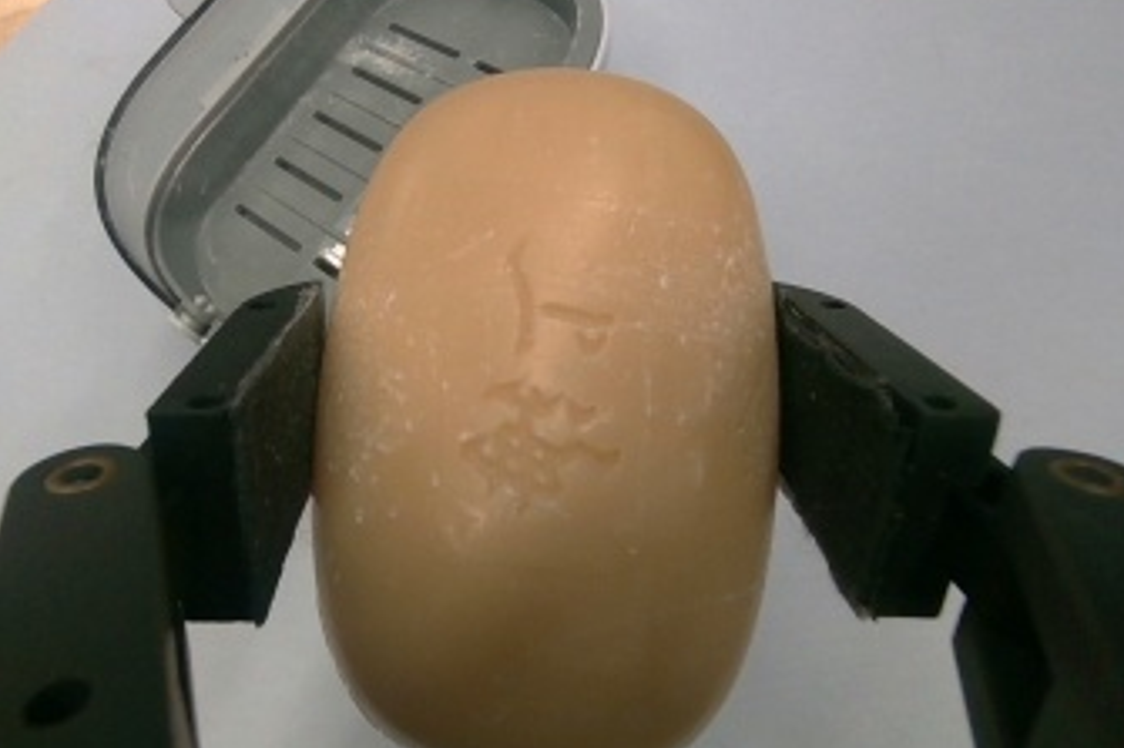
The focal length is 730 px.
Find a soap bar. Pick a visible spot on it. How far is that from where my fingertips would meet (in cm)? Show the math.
Where the fingertips would meet: at (525, 321), depth ≈ 10.8 cm
Soap bar: at (545, 427), depth ≈ 7.9 cm
Forward = object depth − fingertip depth = 7.9 − 10.8 = -2.9 cm
Right of the fingertips ≈ 0.1 cm
Down from the fingertips ≈ 1.3 cm
Straight-line distance = √(forward² + right² + down²) = √((-2.9)² + 0.1² + 1.3²) = 3.2 cm
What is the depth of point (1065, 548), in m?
0.061
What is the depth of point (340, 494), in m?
0.087
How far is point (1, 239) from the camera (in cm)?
22.2
